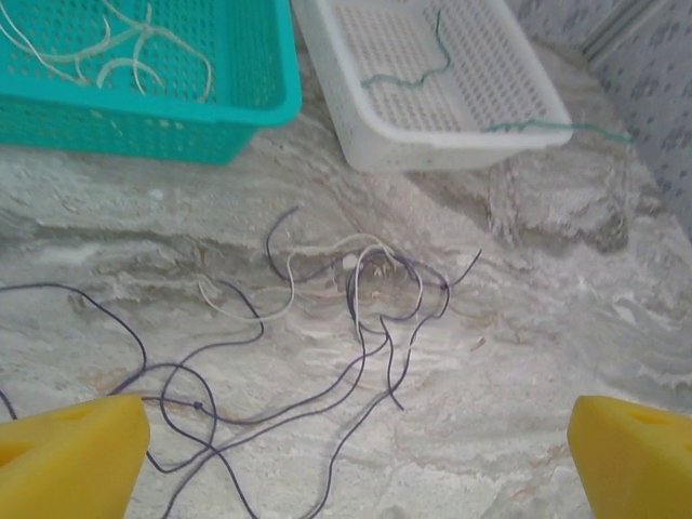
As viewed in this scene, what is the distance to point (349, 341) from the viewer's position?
36.4 centimetres

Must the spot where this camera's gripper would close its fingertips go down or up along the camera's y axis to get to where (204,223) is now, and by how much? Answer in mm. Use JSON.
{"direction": "up", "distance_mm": 66}

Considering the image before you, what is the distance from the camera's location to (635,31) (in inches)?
30.26

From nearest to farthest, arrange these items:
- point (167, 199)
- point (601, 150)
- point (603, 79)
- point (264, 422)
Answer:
point (264, 422), point (167, 199), point (601, 150), point (603, 79)

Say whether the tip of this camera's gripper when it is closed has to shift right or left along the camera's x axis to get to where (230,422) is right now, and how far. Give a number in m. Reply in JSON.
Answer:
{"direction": "left", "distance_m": 0.086}

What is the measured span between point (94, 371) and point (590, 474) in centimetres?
29.9

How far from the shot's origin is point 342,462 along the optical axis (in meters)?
0.320

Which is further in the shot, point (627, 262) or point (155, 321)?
point (627, 262)

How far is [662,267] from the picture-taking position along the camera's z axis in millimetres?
591

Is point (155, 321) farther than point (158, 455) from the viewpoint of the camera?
Yes

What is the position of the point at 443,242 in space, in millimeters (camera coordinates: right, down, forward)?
(99, -19, 453)

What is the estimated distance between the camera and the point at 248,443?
30.1 cm

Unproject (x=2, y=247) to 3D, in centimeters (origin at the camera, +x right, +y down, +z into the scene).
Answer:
(-24.4, -0.9, 29.4)

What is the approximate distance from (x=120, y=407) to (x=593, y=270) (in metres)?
0.566

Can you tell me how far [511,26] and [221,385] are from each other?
50.2 centimetres

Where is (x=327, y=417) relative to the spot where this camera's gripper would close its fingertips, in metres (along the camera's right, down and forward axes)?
(-0.020, 0.088, 0.237)

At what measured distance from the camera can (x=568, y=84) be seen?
0.715m

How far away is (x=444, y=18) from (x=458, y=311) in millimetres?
405

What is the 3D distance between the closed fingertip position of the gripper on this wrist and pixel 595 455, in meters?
0.049

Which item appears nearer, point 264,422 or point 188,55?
point 264,422

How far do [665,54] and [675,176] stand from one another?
213 millimetres

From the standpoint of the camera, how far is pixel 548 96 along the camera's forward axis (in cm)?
46.4

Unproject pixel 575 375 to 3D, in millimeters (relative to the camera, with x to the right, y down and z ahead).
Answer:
(237, 122, 445)

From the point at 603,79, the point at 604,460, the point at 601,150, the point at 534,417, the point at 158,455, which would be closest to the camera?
the point at 604,460

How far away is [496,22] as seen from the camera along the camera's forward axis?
1.677ft

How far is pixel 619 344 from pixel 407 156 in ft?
1.101

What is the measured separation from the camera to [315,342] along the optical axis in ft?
1.156
